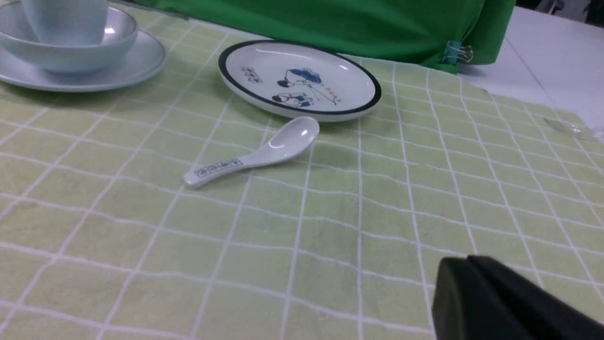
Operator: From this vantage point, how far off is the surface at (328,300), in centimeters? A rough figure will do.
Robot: 28 centimeters
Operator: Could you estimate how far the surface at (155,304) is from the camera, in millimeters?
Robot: 256 millimeters
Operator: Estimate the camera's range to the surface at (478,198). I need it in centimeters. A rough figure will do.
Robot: 42 centimeters
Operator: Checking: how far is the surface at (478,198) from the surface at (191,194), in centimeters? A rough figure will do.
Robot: 27 centimeters
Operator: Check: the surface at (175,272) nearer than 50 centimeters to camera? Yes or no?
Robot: Yes
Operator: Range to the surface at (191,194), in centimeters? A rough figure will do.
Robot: 34 centimeters
